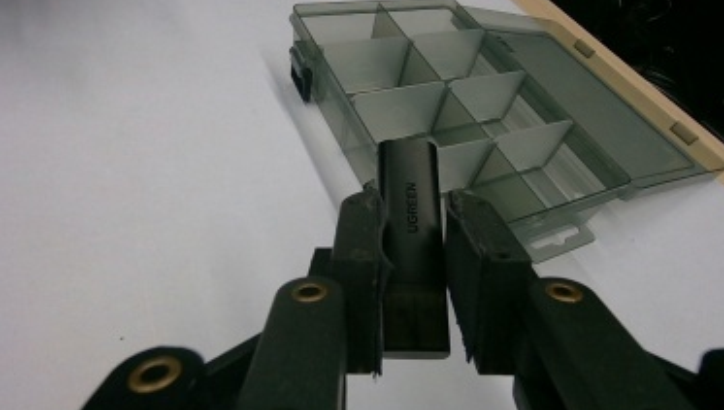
Prompt: What's the length of the vector from the point at (158, 263) to the point at (639, 154) (cm)?
Response: roughly 31.3 cm

Prompt: What's the camera's distance to the point at (579, 214) (cm)?
Response: roughly 21.2 cm

Prompt: Estimate the distance between the camera and the point at (319, 67). In cm, please.
Response: roughly 25.0 cm

Prompt: What is the distance between the camera and the point at (158, 263) (cm)?
Response: roughly 19.7 cm

Prompt: i need the depth for the point at (305, 82)
In cm, please.
Response: roughly 26.3 cm

Prompt: Where along the depth axis is the point at (323, 102), counting from the camera (cm)?
Response: roughly 26.3 cm

